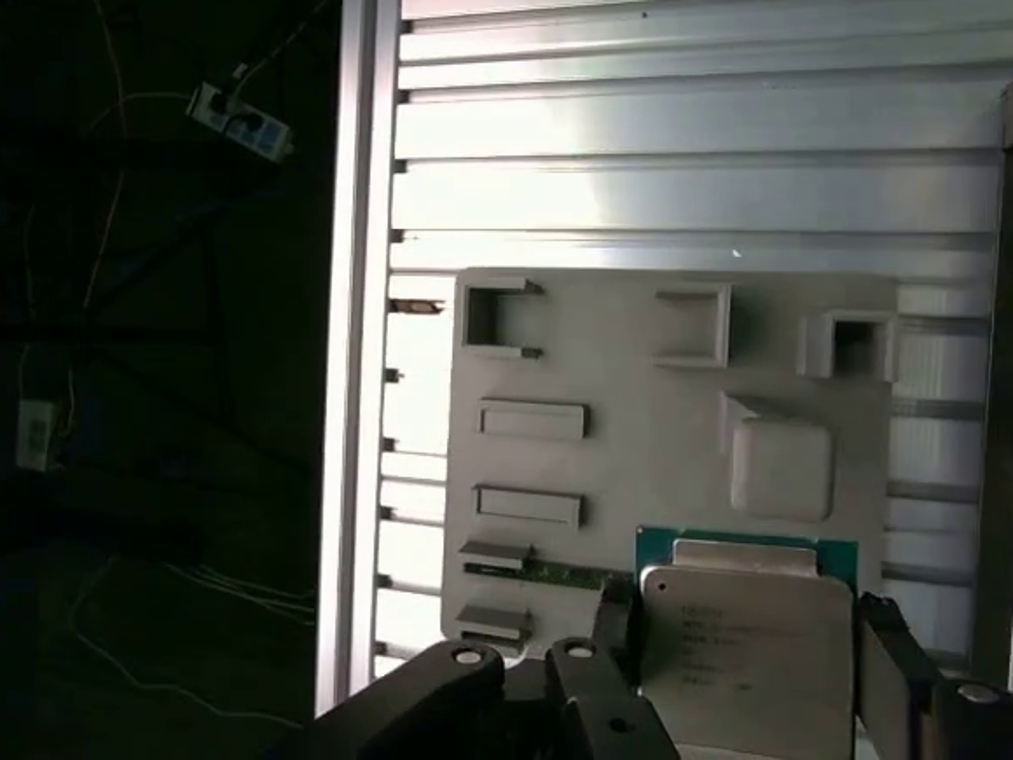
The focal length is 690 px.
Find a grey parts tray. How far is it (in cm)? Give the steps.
Position in the image: (624, 400)
Endpoints: (448, 460), (885, 468)
Size in the image = sqrt((885 - 448)^2 + (468 - 460)^2) = 437 px
True size ≈ 21.6 cm
Depth = focal length * true size / size in the image = 690 * 21.6 / 437 = 34.1 cm
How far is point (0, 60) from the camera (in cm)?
148.0
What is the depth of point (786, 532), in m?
0.335
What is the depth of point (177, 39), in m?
1.354
